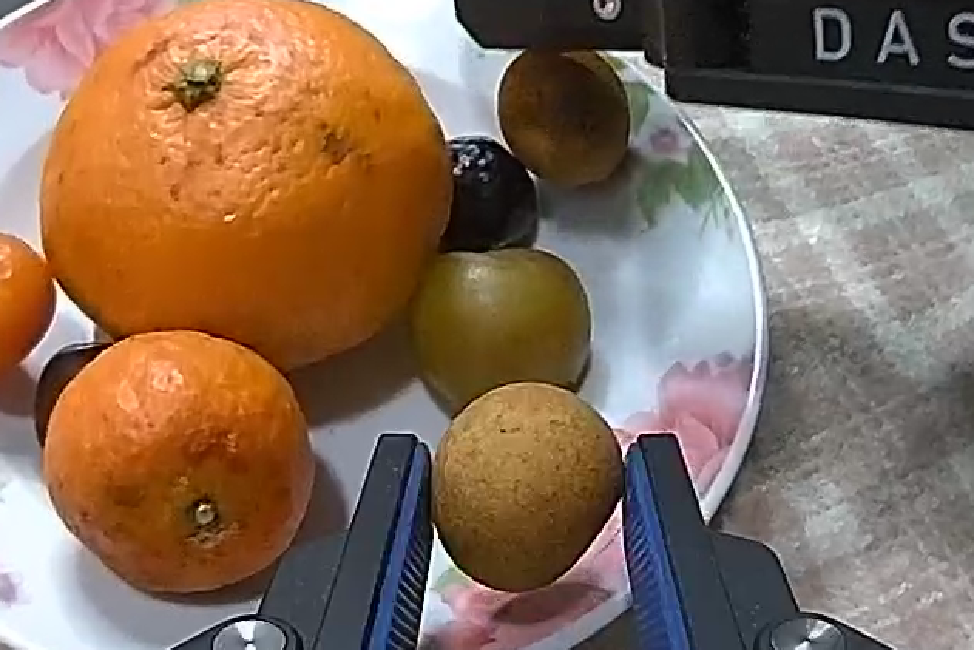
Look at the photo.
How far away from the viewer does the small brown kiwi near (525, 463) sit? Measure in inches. 4.3
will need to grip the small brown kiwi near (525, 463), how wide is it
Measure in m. 0.025
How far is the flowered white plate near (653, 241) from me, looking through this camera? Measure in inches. 7.6
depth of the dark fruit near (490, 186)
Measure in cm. 19.2
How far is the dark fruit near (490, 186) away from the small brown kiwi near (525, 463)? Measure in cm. 9.0
